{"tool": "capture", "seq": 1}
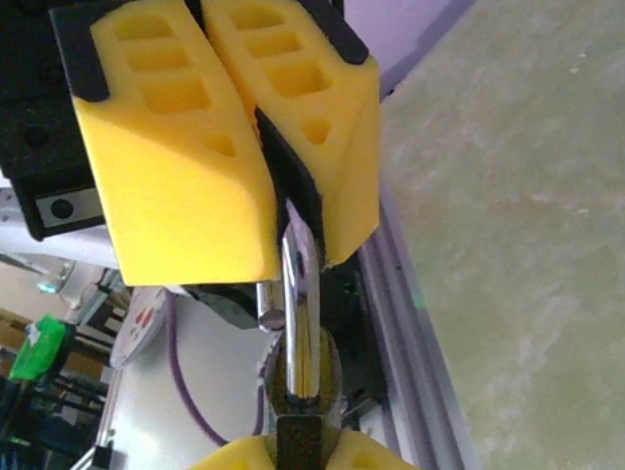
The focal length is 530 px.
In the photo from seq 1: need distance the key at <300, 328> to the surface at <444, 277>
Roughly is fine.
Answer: 12 inches
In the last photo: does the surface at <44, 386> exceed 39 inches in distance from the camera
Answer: Yes
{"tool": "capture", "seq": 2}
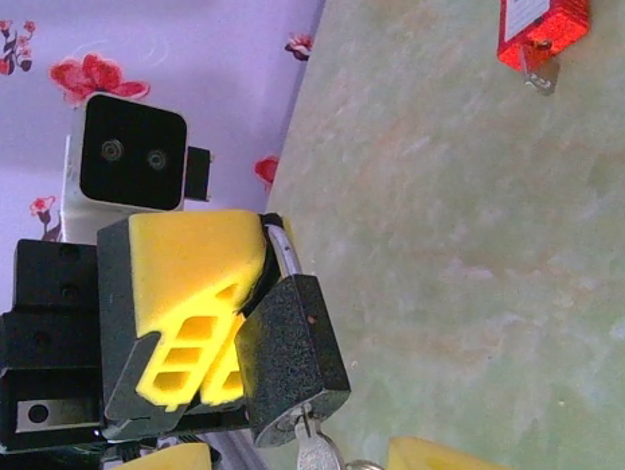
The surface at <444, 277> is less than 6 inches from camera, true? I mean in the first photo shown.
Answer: No
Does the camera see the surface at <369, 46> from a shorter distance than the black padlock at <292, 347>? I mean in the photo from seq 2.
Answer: No
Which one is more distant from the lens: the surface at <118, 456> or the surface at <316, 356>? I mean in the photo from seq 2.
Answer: The surface at <118, 456>
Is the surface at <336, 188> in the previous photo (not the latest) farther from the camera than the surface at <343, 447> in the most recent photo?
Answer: No
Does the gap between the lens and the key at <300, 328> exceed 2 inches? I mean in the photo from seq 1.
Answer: Yes
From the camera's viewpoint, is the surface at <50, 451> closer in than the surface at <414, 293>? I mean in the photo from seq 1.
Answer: No
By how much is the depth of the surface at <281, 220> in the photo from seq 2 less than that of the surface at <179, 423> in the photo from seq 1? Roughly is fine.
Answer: 18 inches
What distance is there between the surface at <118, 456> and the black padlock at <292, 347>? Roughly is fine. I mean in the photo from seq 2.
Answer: 6 inches
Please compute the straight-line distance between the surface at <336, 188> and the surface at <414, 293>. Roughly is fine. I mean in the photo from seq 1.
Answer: 13 inches
